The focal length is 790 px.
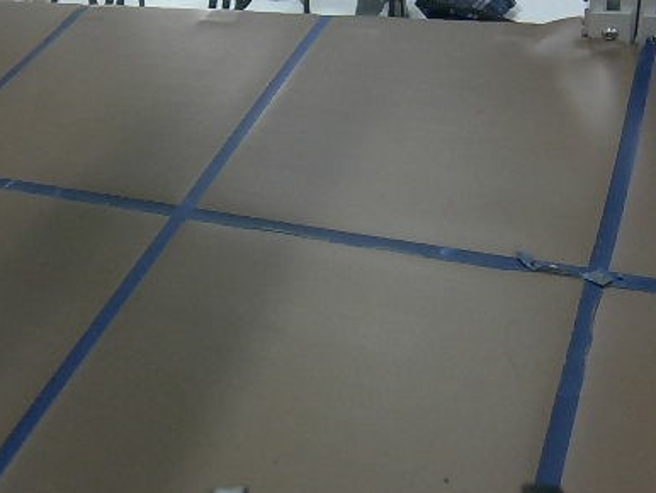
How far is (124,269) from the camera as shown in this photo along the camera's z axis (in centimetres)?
46.2

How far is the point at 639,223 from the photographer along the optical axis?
422 millimetres

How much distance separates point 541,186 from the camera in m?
0.46

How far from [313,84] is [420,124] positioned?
0.322 ft

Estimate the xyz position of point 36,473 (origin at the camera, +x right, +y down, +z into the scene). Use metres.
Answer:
(-0.137, 0.107, 0.371)

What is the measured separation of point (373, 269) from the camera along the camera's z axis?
0.43m

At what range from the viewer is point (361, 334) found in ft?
1.31

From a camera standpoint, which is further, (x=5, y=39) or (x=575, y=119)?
(x=5, y=39)

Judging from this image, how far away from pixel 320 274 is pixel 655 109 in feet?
0.77

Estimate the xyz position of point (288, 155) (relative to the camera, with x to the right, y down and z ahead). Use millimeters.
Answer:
(-26, -59, 514)

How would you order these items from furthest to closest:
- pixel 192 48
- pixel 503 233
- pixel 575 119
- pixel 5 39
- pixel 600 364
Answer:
pixel 5 39, pixel 192 48, pixel 575 119, pixel 503 233, pixel 600 364

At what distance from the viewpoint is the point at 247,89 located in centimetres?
58.0

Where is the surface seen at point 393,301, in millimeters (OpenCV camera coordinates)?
(34, 29, 411)

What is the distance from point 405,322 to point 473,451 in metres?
0.08

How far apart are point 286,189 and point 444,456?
208 millimetres

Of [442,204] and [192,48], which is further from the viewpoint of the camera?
[192,48]

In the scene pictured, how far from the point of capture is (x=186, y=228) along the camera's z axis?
479mm

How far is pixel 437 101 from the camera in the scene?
0.53 metres

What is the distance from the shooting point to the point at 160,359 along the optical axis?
40.8cm

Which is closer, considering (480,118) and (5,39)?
(480,118)

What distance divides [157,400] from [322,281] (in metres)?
0.11

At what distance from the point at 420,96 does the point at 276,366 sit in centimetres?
23.5

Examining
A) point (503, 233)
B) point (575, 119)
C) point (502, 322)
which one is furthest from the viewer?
point (575, 119)
